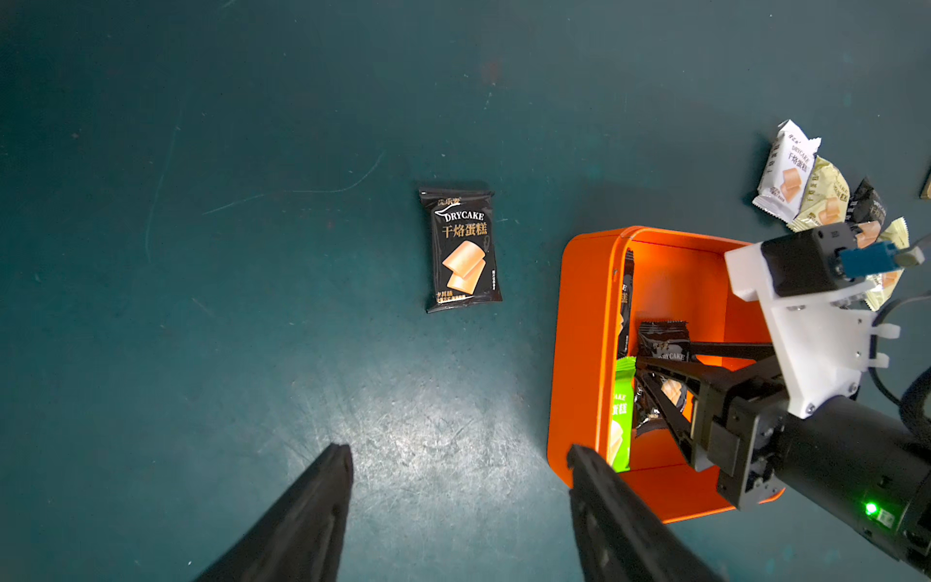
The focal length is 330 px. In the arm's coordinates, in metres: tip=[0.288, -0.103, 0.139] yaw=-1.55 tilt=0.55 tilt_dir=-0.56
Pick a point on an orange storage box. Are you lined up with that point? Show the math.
Orange storage box: at (580, 327)
Where the gripper would land: (401, 362)
Gap right in the image ≈ 0.118 m
Gap up in the image ≈ 0.019 m
Image right, in the arm's axes = (cos(yaw), sin(yaw)) = (cos(-1.55), sin(-1.55)) = (0.021, -1.000)
Image up, in the arm's axes = (-sin(yaw), cos(yaw)) = (1.000, 0.021)
Move = gap right * image right + gap up * image up = 0.118 * (0.021, -1.000) + 0.019 * (1.000, 0.021) = (0.021, -0.118) m
New position = tip + move = (0.288, -0.103) + (0.021, -0.118) = (0.309, -0.221) m
Length of the move = sqrt(0.021^2 + (-0.118)^2) = 0.120 m
Lined up (within 0.02 m)? 0.120 >= 0.02, so no
